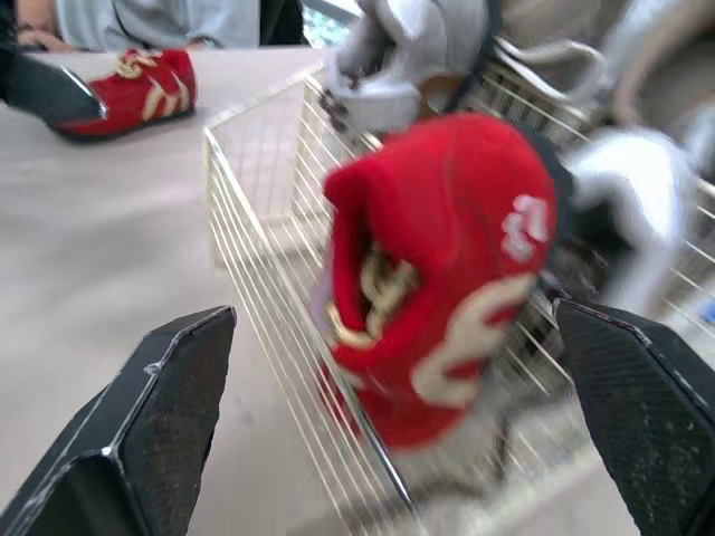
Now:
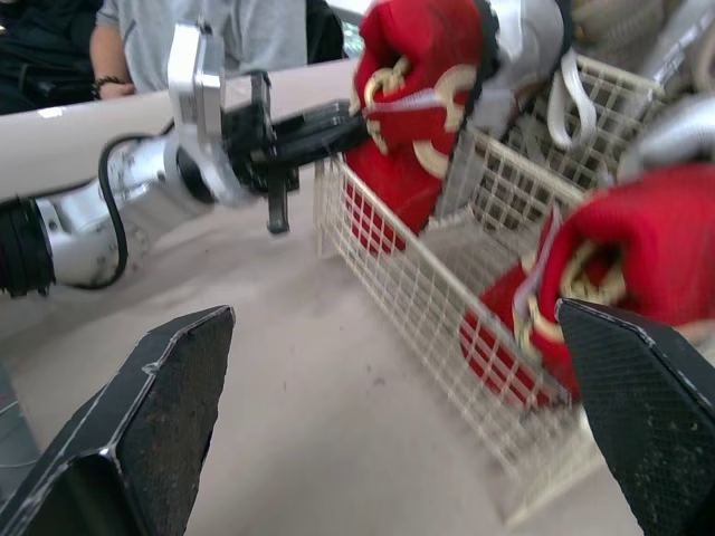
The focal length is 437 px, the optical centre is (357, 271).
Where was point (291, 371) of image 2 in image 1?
hidden
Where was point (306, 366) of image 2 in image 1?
hidden
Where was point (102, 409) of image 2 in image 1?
on the gripper
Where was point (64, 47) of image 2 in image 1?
out of view
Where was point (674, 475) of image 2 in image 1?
on the gripper
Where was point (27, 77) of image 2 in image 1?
out of view
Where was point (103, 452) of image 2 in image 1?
on the gripper
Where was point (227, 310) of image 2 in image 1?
on the gripper
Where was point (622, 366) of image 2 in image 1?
on the gripper
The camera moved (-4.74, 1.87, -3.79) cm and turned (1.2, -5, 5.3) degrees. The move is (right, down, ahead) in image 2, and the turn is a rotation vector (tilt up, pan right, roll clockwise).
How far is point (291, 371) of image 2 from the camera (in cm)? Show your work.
In image 1: hidden, so can't triangulate
Depth ≈ 28.0 cm
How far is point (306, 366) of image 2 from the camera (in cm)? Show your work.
In image 1: hidden, so can't triangulate
Depth ≈ 28.4 cm
